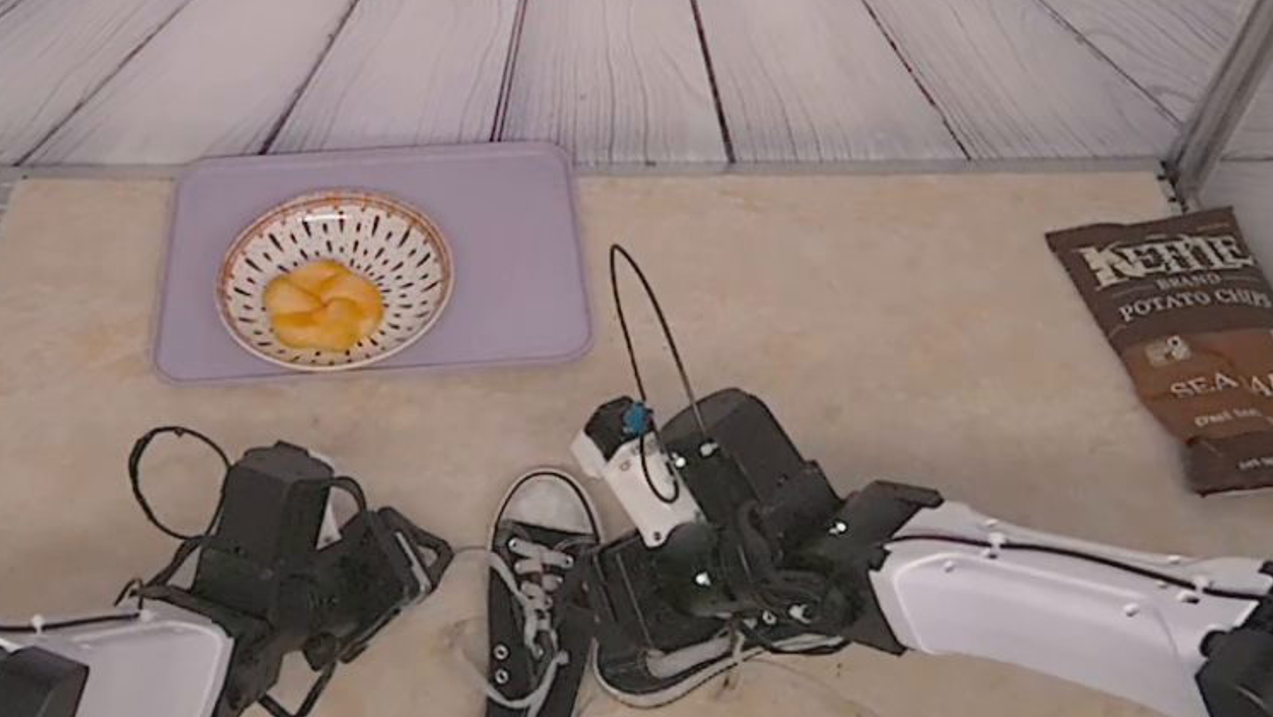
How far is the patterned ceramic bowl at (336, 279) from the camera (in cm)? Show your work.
Physical size: about 18.7 cm
Edges: (263, 352), (409, 206)
Apparent size = sqrt((409 - 263)^2 + (352 - 206)^2) = 206 px
Focal length: about 1290 px
Distance from the camera = focal length * physical size / apparent size = 1290 * 18.7 / 206 = 117.1 cm
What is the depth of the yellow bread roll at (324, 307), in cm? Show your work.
Physical size: about 10.5 cm
Edges: (261, 307), (386, 307)
Apparent size = 386 - 261 = 125 px
Distance from the camera = focal length * physical size / apparent size = 1290 * 10.5 / 125 = 108.4 cm
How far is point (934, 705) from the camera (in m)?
0.904
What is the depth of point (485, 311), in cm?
112.3
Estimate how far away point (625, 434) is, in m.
0.808
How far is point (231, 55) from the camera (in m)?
1.163
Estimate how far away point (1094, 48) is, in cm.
116.5
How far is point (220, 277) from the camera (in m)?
1.109
